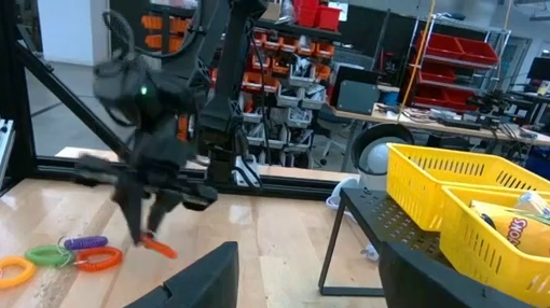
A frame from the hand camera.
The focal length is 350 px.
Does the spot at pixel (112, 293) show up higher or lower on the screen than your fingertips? In the picture, the spot at pixel (112, 293) appears lower than the fingertips.
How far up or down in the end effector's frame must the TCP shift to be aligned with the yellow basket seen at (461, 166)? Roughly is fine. The gripper should go 6 centimetres down.
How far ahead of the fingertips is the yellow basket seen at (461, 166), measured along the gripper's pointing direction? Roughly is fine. Around 30 centimetres forward.
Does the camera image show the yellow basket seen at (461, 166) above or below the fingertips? In the camera image, the yellow basket seen at (461, 166) is above the fingertips.
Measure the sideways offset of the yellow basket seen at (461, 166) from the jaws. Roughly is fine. 21 centimetres right, approximately.
